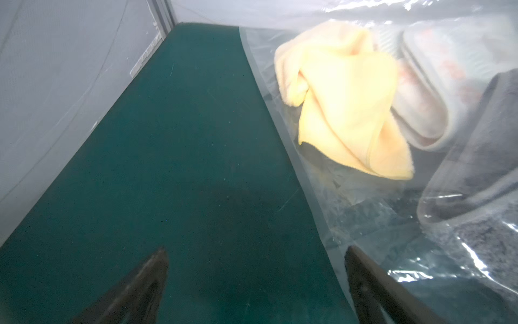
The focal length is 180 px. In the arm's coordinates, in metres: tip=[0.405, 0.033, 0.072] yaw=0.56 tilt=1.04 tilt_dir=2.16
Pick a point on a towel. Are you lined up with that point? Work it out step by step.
Towel: at (333, 74)
Spot straight below the gripper: (260, 269)
Gap right in the image: about 0.084 m
Gap up in the image: about 0.175 m
Image right, in the arm's axes = (cos(yaw), sin(yaw)) = (cos(0.56), sin(0.56)) = (0.847, 0.531)
Image up, in the arm's axes = (-sin(yaw), cos(yaw)) = (-0.531, 0.847)
Move = gap right * image right + gap up * image up = 0.084 * (0.847, 0.531) + 0.175 * (-0.531, 0.847) = (-0.022, 0.193) m
New position = tip + move = (0.405, 0.033) + (-0.022, 0.193) = (0.383, 0.226) m
Distance to move = sqrt((-0.022)^2 + 0.193^2) = 0.194 m
Lined up (within 0.02 m)? 0.194 >= 0.02, so no
